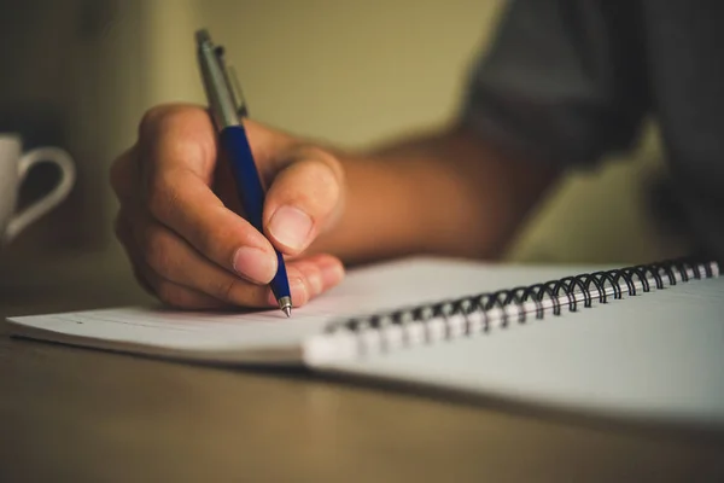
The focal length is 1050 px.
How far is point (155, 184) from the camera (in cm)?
44.5
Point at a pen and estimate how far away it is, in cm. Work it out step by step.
Pixel: (237, 147)
Edge pixels: (203, 29), (287, 314)
Span in the image = √((287 - 203)² + (314 - 29)²) = 297 px
Physical span ≈ 13.2 cm
Depth = focal length · physical span / span in the image = 1050 · 13.2 / 297 = 46.7 cm
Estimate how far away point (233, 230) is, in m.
0.42
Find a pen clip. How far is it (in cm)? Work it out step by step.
Pixel: (232, 83)
Edge pixels: (219, 46), (245, 116)
Span in the image = √((245 - 219)² + (116 - 46)²) = 75 px
Physical span ≈ 3.5 cm
Depth = focal length · physical span / span in the image = 1050 · 3.5 / 75 = 49.0 cm
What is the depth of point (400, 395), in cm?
33.0
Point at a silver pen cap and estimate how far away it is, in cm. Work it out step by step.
Pixel: (219, 82)
Edge pixels: (200, 29), (233, 124)
Span in the image = √((233 - 200)² + (124 - 29)²) = 101 px
Physical span ≈ 4.7 cm
Depth = focal length · physical span / span in the image = 1050 · 4.7 / 101 = 48.9 cm
